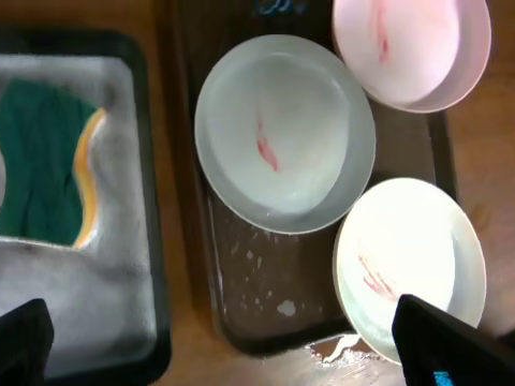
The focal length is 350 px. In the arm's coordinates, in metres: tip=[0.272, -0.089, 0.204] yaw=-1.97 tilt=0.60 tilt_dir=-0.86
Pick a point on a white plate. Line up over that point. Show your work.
White plate: pixel (406, 267)
Going straight down, the gripper lands at: (151, 248)
Error right in the image ≈ 0.270 m
Error up in the image ≈ -0.024 m
Image right, in the arm's axes = (cos(yaw), sin(yaw)) = (cos(-1.97), sin(-1.97)) = (-0.389, -0.921)
Image up, in the arm's axes = (-sin(yaw), cos(yaw)) = (0.921, -0.389)
Move = error right × image right + error up × image up = 0.270 × (-0.389, -0.921) + (-0.024) × (0.921, -0.389) = (-0.127, -0.239) m
Target = tip + move = (0.272, -0.089) + (-0.127, -0.239) = (0.145, -0.328) m
Distance to move = √((-0.127)² + (-0.239)²) = 0.271 m
Lined up before the move (within 0.02 m)? 0.271 ≥ 0.02, so no
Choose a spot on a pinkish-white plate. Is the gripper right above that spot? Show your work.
Pinkish-white plate: pixel (413, 48)
Going straight down, the gripper lands at: (151, 248)
Error right in the image ≈ 0.291 m
Error up in the image ≈ 0.225 m
Image right, in the arm's axes = (cos(yaw), sin(yaw)) = (cos(-1.97), sin(-1.97)) = (-0.389, -0.921)
Image up, in the arm's axes = (-sin(yaw), cos(yaw)) = (0.921, -0.389)
Move = error right × image right + error up × image up = 0.291 × (-0.389, -0.921) + 0.225 × (0.921, -0.389) = (0.094, -0.356) m
Target = tip + move = (0.272, -0.089) + (0.094, -0.356) = (0.366, -0.445) m
Distance to move = √(0.094² + (-0.356)²) = 0.368 m
Lined up (within 0.02 m)? 0.368 ≥ 0.02, so no
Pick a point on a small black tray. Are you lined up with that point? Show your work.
Small black tray: pixel (151, 214)
Going straight down, the gripper lands at: (151, 248)
Error right in the image ≈ -0.001 m
Error up in the image ≈ 0.029 m
Image right, in the arm's axes = (cos(yaw), sin(yaw)) = (cos(-1.97), sin(-1.97)) = (-0.389, -0.921)
Image up, in the arm's axes = (-sin(yaw), cos(yaw)) = (0.921, -0.389)
Move = error right × image right + error up × image up = -0.001 × (-0.389, -0.921) + 0.029 × (0.921, -0.389) = (0.027, -0.010) m
Target = tip + move = (0.272, -0.089) + (0.027, -0.010) = (0.299, -0.099) m
Distance to move = √(0.027² + (-0.010)²) = 0.029 m
Lined up (within 0.02 m)? 0.029 ≥ 0.02, so no
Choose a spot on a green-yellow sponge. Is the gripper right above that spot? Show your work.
Green-yellow sponge: pixel (47, 161)
Going straight down, the gripper lands at: (151, 248)
Error right in the image ≈ -0.080 m
Error up in the image ≈ 0.067 m
Image right, in the arm's axes = (cos(yaw), sin(yaw)) = (cos(-1.97), sin(-1.97)) = (-0.389, -0.921)
Image up, in the arm's axes = (-sin(yaw), cos(yaw)) = (0.921, -0.389)
Move = error right × image right + error up × image up = -0.080 × (-0.389, -0.921) + 0.067 × (0.921, -0.389) = (0.093, 0.048) m
Target = tip + move = (0.272, -0.089) + (0.093, 0.048) = (0.365, -0.041) m
Distance to move = √(0.093² + 0.048²) = 0.105 m
Lined up (within 0.02 m)? 0.105 ≥ 0.02, so no
